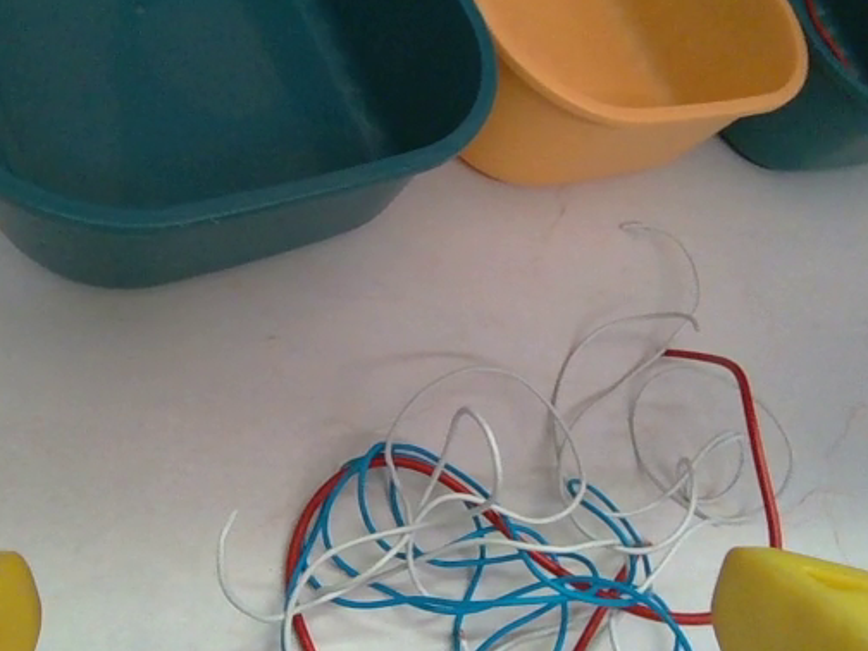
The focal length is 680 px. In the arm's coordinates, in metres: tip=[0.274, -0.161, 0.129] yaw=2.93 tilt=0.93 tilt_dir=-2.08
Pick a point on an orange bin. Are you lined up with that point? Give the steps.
Orange bin: at (643, 33)
Spot straight below the gripper: (229, 611)
Offset right in the image: about 0.183 m
Offset up in the image: about 0.267 m
Image right, in the arm's axes = (cos(yaw), sin(yaw)) = (cos(2.93), sin(2.93)) = (-0.978, 0.210)
Image up, in the arm's axes = (-sin(yaw), cos(yaw)) = (-0.210, -0.978)
Move = offset right * image right + offset up * image up = 0.183 * (-0.978, 0.210) + 0.267 * (-0.210, -0.978) = (-0.235, -0.223) m
Target = tip + move = (0.274, -0.161) + (-0.235, -0.223) = (0.039, -0.384) m
Distance to move = sqrt((-0.235)^2 + (-0.223)^2) = 0.324 m
Lined up (within 0.02 m)? 0.324 >= 0.02, so no
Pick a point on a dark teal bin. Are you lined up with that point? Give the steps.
Dark teal bin: at (176, 100)
Spot straight below the gripper: (229, 611)
Offset right in the image: about -0.033 m
Offset up in the image: about 0.169 m
Image right, in the arm's axes = (cos(yaw), sin(yaw)) = (cos(2.93), sin(2.93)) = (-0.978, 0.210)
Image up, in the arm's axes = (-sin(yaw), cos(yaw)) = (-0.210, -0.978)
Move = offset right * image right + offset up * image up = -0.033 * (-0.978, 0.210) + 0.169 * (-0.210, -0.978) = (-0.003, -0.172) m
Target = tip + move = (0.274, -0.161) + (-0.003, -0.172) = (0.271, -0.333) m
Distance to move = sqrt((-0.003)^2 + (-0.172)^2) = 0.172 m
Lined up (within 0.02 m)? 0.172 >= 0.02, so no
